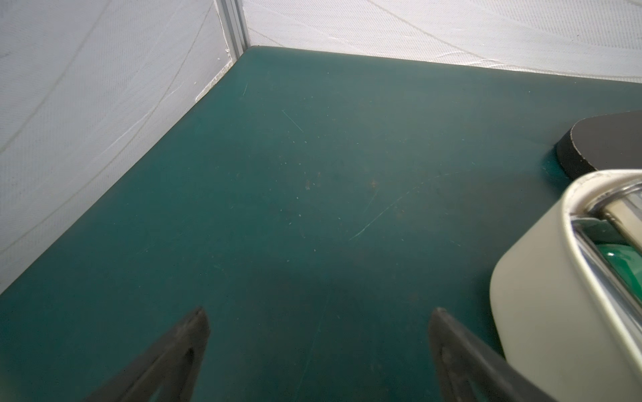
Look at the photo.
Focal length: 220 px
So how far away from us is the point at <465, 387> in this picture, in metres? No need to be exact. 0.08 m.
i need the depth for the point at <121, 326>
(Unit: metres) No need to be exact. 0.15 m.
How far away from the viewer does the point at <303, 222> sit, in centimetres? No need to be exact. 19 cm.
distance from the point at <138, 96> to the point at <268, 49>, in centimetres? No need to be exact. 24 cm.
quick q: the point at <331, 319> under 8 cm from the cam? No.
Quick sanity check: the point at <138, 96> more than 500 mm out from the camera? No.
